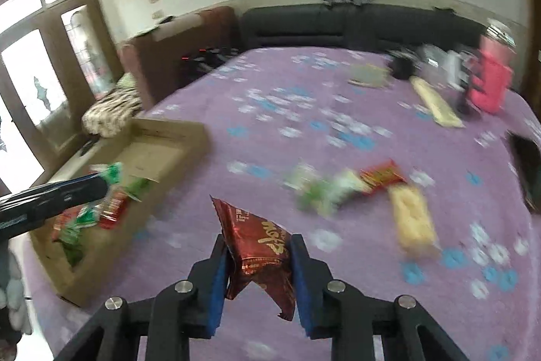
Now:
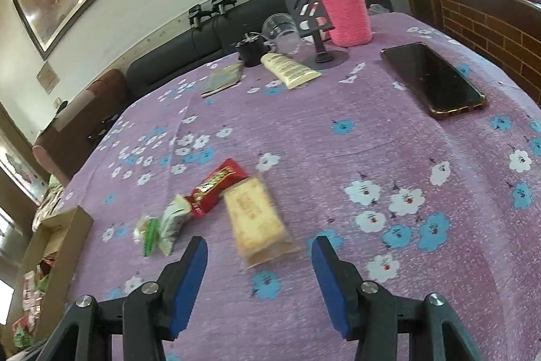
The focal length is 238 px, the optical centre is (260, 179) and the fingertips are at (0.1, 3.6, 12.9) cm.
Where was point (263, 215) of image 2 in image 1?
[421, 219]
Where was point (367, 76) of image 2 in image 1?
[493, 146]
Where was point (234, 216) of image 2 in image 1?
[398, 210]
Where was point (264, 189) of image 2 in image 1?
[422, 200]
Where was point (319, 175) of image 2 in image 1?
[456, 207]
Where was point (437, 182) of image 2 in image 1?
[517, 250]
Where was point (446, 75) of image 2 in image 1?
out of view
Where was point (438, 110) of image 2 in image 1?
[531, 203]
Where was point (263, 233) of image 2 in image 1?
[420, 233]
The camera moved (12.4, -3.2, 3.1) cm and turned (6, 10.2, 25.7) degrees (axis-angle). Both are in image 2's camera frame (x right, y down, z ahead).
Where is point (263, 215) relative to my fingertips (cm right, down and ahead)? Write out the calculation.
In image 1: (421, 219)
Lens distortion: too large to triangulate
Estimated depth: about 17.9 cm
Right of the camera = (x - centre x) * depth / focal length = (263 - 260) * 17.9 / 238 = 0.2 cm
Down from the camera = (y - centre y) * depth / focal length = (215 - 179) * 17.9 / 238 = 2.7 cm
From the fingertips = (right, down, depth) - fingertips = (0.2, 2.7, 17.9) - (0.1, 3.6, 12.9) = (0.1, -0.9, 5.0) cm
Between the fingers? no
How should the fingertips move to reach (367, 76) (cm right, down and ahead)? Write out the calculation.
In image 1: (493, 146)
Lens distortion: too large to triangulate
Estimated depth: about 25.8 cm
Right of the camera: about 13.6 cm
Down from the camera: about -13.0 cm
From the fingertips = (right, down, depth) - fingertips = (13.6, -13.0, 25.8) - (0.1, 3.6, 12.9) = (13.5, -16.6, 12.9) cm
Between the fingers? no
